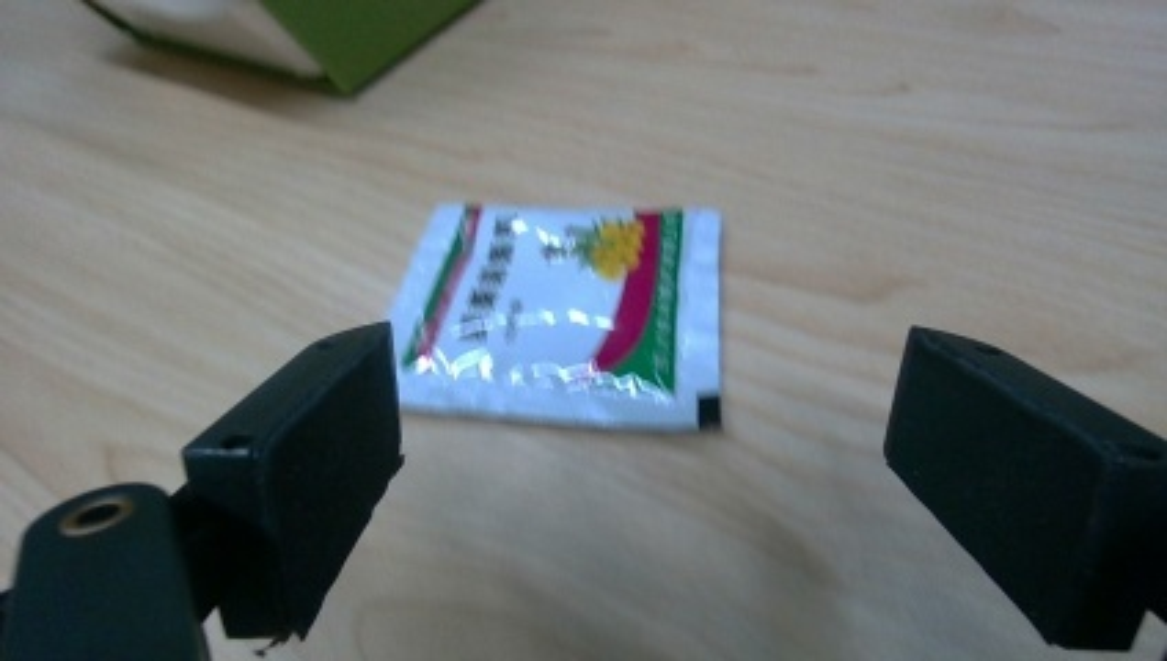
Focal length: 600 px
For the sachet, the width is 8 cm.
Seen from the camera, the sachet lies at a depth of 15 cm.
